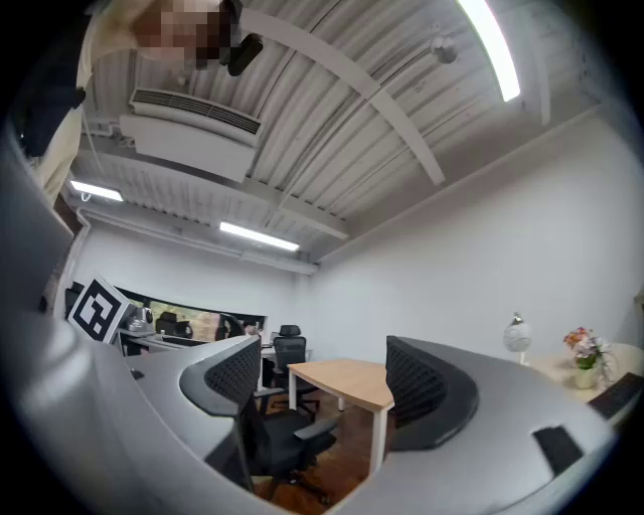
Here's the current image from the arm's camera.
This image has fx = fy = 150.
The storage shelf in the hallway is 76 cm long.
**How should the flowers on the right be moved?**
Hold them by the pot and keep it upright, so the blooms don't get crushed.

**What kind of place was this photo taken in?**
It was taken in an office with white walls and a ribbed ceiling.

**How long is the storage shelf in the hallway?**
76 cm

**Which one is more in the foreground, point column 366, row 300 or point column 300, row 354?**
point column 300, row 354

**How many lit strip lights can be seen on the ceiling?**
Three

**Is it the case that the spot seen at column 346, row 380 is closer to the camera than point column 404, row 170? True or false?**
true

